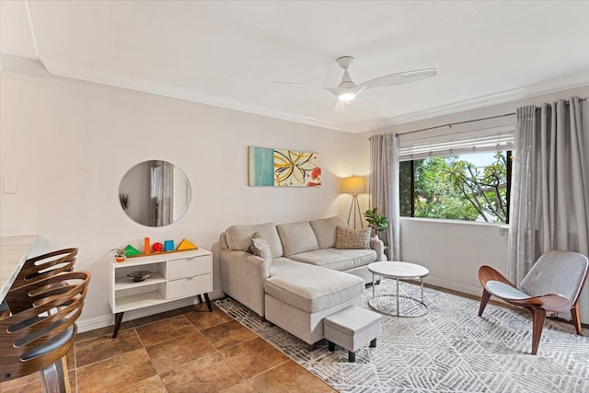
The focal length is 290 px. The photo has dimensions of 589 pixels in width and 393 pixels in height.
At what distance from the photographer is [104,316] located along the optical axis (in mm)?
2961

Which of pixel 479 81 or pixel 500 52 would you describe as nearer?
pixel 500 52

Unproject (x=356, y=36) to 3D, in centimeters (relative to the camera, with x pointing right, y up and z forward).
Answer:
(47, 121, 221)

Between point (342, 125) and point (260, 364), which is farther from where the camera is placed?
point (342, 125)

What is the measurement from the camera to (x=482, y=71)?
289 centimetres

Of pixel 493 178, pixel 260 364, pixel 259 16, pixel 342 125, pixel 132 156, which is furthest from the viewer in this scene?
pixel 342 125

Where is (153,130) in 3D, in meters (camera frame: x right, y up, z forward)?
(-1.57, 0.73, 3.25)

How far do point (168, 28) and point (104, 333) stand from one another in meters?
2.79

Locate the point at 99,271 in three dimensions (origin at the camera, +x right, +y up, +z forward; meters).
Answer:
(-1.96, -0.75, 2.94)

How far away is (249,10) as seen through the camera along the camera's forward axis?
189 cm

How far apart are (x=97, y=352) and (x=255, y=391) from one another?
148 centimetres

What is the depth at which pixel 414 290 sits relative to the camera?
401 cm

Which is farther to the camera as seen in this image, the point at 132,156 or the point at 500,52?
the point at 132,156

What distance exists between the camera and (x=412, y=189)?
478 centimetres

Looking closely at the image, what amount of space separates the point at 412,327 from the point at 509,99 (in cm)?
293

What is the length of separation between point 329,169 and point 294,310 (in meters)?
2.94

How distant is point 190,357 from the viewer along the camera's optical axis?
244 centimetres

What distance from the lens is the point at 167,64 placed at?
8.93 feet

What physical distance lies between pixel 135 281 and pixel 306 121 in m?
3.23

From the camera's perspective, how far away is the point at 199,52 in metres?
2.47

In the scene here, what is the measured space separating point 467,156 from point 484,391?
3092mm

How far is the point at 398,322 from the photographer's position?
3049 millimetres

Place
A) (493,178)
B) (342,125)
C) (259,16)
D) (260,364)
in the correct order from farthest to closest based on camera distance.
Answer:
(342,125) > (493,178) > (260,364) > (259,16)
